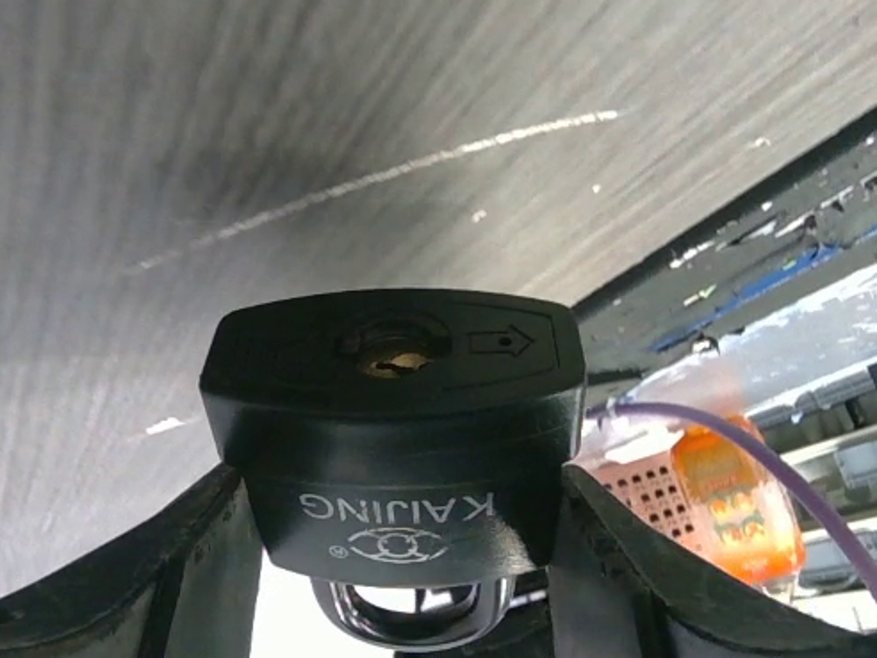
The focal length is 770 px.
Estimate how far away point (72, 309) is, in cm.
12.7
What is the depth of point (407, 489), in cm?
11.6
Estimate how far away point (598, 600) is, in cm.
9.8
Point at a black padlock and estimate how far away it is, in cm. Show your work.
Location: (396, 396)
Edges: (239, 468), (560, 468)
Apparent size = 560 - 239 = 321 px
True size ≈ 5.0 cm
Distance from the camera = focal length * true size / apparent size = 770 * 5.0 / 321 = 12.0 cm
